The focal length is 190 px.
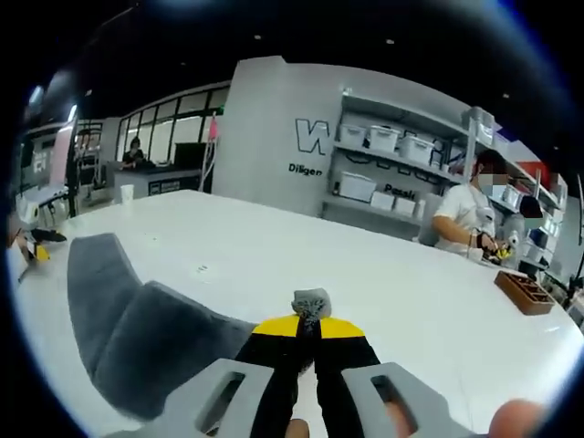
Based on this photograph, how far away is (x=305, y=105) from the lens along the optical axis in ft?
7.27

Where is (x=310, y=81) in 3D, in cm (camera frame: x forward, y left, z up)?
(208.7, -12.4, 200.4)

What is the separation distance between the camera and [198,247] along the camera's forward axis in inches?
16.63

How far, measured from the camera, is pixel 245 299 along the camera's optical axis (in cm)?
29.6

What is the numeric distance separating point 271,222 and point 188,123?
399.8 centimetres

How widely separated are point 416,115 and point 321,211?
164.0cm

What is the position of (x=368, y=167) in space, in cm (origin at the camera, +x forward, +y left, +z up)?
(226.8, -84.6, 76.8)

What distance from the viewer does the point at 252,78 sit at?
6.951 ft

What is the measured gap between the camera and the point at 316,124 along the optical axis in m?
2.28

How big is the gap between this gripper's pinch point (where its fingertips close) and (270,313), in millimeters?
180

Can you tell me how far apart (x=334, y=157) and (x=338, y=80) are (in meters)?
1.13

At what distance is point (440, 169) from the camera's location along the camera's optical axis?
2017 mm

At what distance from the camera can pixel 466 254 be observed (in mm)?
734

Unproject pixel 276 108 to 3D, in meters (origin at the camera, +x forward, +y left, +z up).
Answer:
(2.271, 0.340, 1.647)

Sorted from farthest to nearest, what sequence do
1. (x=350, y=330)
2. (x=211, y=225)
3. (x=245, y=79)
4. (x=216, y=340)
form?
(x=245, y=79) → (x=211, y=225) → (x=216, y=340) → (x=350, y=330)

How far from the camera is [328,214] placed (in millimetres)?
2433

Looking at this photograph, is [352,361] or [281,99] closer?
[352,361]

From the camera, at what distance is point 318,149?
2.37 meters

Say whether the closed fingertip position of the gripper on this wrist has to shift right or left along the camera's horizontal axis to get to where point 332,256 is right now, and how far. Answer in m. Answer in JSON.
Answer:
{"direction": "right", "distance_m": 0.074}

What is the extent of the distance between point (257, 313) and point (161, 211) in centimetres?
62.0

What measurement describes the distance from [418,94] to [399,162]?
1093 mm

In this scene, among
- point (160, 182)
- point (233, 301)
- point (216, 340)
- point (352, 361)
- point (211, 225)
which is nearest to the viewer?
point (352, 361)

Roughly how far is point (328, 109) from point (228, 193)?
185.2 centimetres

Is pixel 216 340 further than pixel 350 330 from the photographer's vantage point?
Yes

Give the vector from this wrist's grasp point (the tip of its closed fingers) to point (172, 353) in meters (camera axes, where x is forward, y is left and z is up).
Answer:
(0.026, 0.164, -0.094)

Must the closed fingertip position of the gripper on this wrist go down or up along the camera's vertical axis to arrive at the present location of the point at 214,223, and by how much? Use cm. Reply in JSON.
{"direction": "up", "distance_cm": 7.1}

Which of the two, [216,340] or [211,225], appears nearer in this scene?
[216,340]
